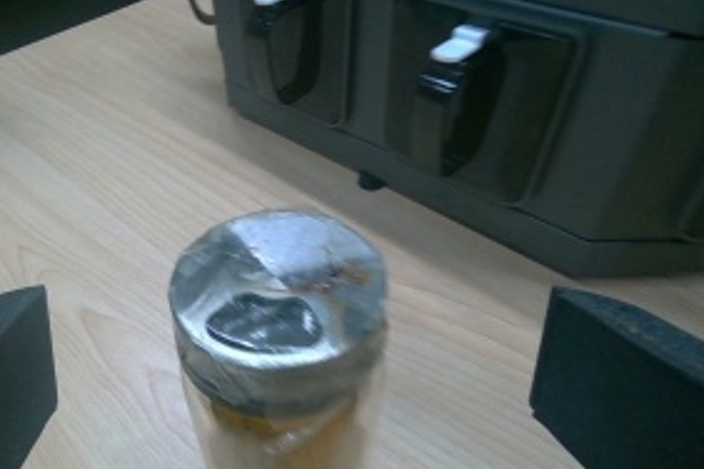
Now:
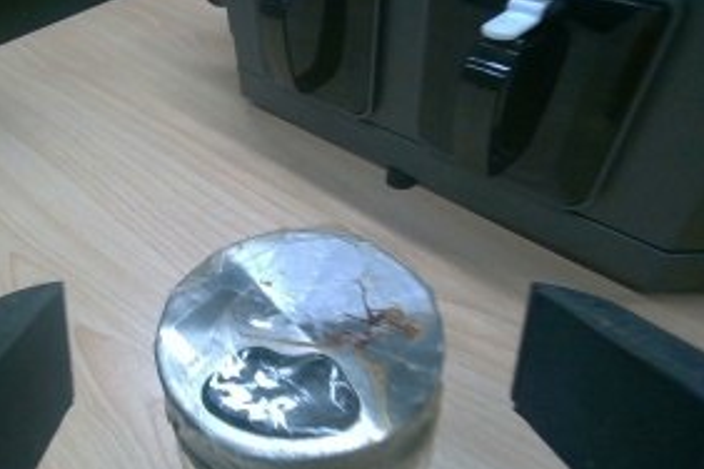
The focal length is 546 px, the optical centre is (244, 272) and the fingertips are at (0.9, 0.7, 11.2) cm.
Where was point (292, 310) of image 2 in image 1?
[273, 267]
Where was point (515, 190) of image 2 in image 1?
[465, 190]
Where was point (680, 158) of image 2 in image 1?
[594, 162]
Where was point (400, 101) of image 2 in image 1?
[368, 112]
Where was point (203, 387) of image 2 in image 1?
[207, 321]
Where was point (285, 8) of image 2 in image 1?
[269, 30]
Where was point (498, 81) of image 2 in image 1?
[444, 95]
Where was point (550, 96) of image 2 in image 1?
[491, 109]
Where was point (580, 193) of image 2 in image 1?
[518, 192]
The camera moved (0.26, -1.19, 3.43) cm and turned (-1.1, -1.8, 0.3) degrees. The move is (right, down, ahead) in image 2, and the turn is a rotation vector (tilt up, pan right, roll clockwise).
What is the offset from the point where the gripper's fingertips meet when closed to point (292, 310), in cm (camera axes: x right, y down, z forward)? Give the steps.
Same point in image 1: (273, 267)
Lens distortion: small
Corrected for the turn = (273, 267) rotated by (1.1, 1.8, -0.3) degrees = (290, 256)
Parallax in y = 256 - 310 = -54 px
Pixels from centre = 256 - 272 = -16 px
Depth = (focal length · move down - pixels from centre · move ahead) / parallax = (546 · (-1.19) - (-16) · 3.43) / (-54) = (-649.74 - (-54.88)) / (-54) = -594.86 / (-54) = 11.0 cm
Right of the camera = (x - centre x) · depth / focal length = (292 - 244) · 11.0 / 546 = 1.0 cm
Down from the camera = (y - centre y) · depth / focal length = (310 - 272) · 11.0 / 546 = 0.8 cm
Offset = (right, down, depth) - fingertips = (1.0, 0.8, 11.0) - (0.9, 0.7, 11.2) = (0.1, 0.1, -0.2) cm
Between the fingers? yes
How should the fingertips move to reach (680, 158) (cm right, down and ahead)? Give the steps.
Same point in image 1: (594, 162)
Lens distortion: small
Corrected for the turn = (594, 162) rotated by (1.1, 1.8, -0.3) degrees = (620, 147)
Parallax in x = 620 - 680 = -60 px
Pixels from centre = 620 - 244 = 376 px
Depth = (focal length · move right - pixels from centre · move ahead) / parallax = (546 · 0.26 - 376 · 3.43) / (-60) = (141.96 - 1289.68) / (-60) = -1147.72 / (-60) = 19.1 cm
Right of the camera ≈ 15.4 cm
Down from the camera ≈ -4.1 cm
Offset = (right, down, depth) - fingertips = (15.4, -4.1, 19.1) - (0.9, 0.7, 11.2) = (14.5, -4.8, 7.9) cm
Between the fingers? no
